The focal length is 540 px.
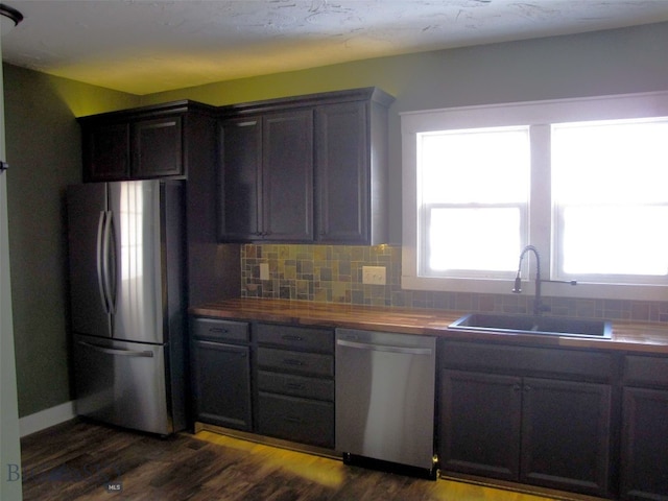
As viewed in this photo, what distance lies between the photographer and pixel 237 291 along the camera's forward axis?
13.3 feet

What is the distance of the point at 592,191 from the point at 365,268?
1.45 metres

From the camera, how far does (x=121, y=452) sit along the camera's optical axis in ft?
11.0

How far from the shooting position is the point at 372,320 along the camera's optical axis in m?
3.08

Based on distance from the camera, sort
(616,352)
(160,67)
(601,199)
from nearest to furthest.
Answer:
(616,352)
(601,199)
(160,67)

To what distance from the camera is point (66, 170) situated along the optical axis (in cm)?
392

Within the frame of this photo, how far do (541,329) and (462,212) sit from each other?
0.84 metres

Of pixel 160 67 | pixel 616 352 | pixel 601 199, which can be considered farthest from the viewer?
pixel 160 67

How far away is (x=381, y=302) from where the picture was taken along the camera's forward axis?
360 cm

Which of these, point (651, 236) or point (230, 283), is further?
point (230, 283)

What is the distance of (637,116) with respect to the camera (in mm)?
2930

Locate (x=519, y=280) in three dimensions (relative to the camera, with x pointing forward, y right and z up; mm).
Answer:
(3035, 1035, -166)

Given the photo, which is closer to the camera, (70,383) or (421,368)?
(421,368)

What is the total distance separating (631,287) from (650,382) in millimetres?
656

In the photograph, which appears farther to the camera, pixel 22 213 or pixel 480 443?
pixel 22 213

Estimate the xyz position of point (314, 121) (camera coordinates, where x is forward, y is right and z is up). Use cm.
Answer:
(341, -12, 81)

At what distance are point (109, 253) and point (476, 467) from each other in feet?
8.47

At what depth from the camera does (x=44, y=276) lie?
375 centimetres

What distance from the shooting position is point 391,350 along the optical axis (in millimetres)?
2963

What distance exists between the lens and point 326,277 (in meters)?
3.78

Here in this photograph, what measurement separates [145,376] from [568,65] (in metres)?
3.18

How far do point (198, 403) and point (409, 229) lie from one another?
1.80 meters

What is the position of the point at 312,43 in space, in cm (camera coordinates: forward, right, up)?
(324, -13, 123)
